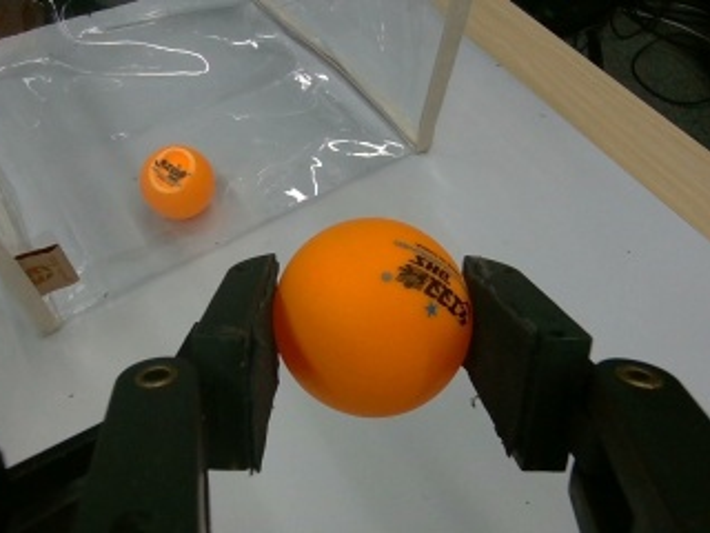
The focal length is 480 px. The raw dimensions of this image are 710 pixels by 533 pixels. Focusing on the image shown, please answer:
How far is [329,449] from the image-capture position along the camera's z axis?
220 millimetres

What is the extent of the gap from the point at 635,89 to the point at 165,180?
1496 mm

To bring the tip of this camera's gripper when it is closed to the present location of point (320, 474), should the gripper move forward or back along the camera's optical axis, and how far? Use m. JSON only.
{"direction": "forward", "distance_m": 0.102}

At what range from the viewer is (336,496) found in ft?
0.693

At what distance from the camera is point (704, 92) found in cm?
138.8

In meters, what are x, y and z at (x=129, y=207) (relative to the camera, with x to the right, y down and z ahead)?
(-0.132, -0.034, 0.275)

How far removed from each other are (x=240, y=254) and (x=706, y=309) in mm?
262

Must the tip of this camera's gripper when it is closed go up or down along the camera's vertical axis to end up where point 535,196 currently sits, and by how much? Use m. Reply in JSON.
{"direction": "up", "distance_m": 0.050}

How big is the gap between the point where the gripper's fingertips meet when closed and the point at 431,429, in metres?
0.141

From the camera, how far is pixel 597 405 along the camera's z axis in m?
0.067

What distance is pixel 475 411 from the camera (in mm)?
236

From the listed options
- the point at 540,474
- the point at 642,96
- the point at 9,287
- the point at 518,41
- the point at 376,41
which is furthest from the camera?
the point at 642,96

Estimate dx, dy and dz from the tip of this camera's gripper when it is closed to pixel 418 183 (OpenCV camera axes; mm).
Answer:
(36, -59, 192)

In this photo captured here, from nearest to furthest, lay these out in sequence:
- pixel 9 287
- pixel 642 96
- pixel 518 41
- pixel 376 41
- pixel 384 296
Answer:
pixel 384 296 → pixel 9 287 → pixel 376 41 → pixel 518 41 → pixel 642 96

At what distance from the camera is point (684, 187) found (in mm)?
352

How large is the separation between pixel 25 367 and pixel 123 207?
0.100 meters

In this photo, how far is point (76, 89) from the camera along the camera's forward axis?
1.035ft

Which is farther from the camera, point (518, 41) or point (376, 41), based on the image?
point (518, 41)

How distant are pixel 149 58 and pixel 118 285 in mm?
181

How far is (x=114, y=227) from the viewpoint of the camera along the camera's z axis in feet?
0.878

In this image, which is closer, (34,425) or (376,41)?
(34,425)

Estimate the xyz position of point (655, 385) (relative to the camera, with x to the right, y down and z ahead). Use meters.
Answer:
(0.040, 0.016, 0.067)

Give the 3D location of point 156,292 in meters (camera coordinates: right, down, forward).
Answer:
(-0.106, 0.014, 0.251)

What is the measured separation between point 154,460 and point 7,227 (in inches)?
10.66

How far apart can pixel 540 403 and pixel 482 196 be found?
24.7 centimetres

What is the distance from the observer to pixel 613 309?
272 mm

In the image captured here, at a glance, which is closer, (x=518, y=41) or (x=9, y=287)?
(x=9, y=287)
